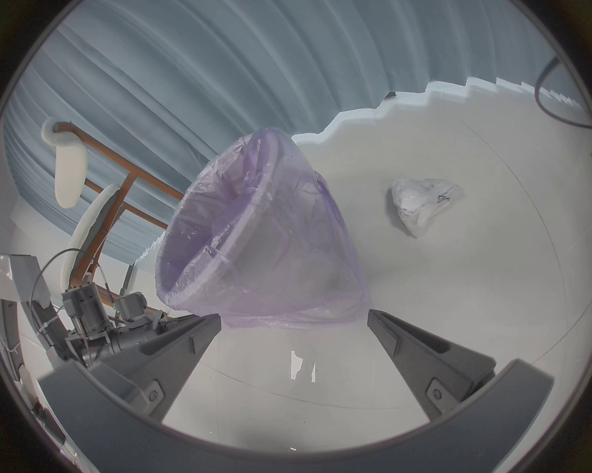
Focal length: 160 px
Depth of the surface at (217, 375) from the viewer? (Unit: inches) 13 inches
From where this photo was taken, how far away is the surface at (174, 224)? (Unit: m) 0.22 metres
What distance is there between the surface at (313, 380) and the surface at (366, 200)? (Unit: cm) 37 centimetres
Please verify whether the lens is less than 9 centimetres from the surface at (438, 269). no
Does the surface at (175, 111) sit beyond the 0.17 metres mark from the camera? yes
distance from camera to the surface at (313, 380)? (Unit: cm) 22 centimetres
